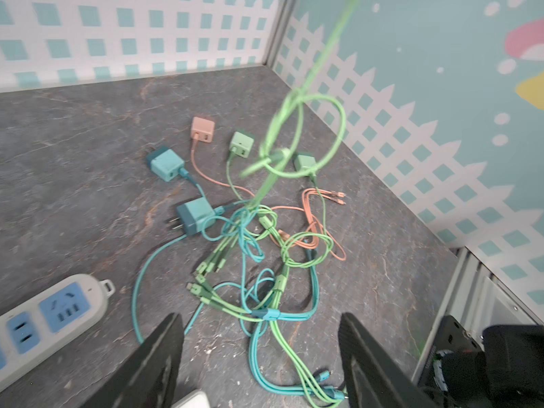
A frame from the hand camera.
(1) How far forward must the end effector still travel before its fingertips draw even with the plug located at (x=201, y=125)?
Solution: 38.9 cm
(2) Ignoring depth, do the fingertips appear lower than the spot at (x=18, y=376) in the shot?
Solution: no
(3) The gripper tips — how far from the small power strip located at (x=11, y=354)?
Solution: 25.6 cm
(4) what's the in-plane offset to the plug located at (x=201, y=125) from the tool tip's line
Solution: 10.5 cm left, 0.6 cm up
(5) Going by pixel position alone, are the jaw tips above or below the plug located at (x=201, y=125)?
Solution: below
